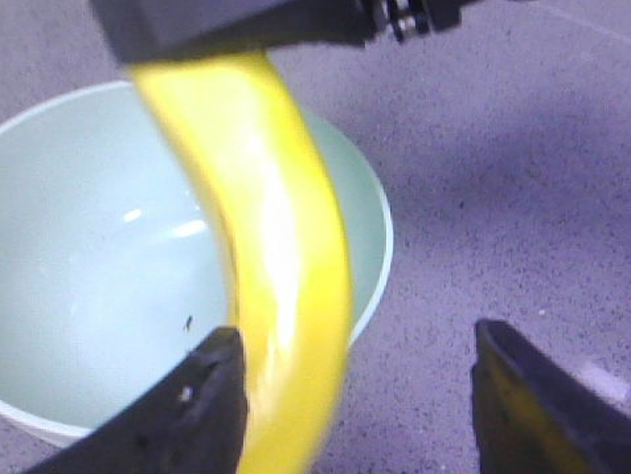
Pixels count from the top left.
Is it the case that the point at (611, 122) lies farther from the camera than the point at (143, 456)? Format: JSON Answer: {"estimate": true}
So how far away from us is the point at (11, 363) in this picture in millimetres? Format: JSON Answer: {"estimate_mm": 283}
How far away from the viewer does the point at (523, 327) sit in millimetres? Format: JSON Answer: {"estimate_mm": 382}
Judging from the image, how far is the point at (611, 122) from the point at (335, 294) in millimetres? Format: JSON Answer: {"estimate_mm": 436}
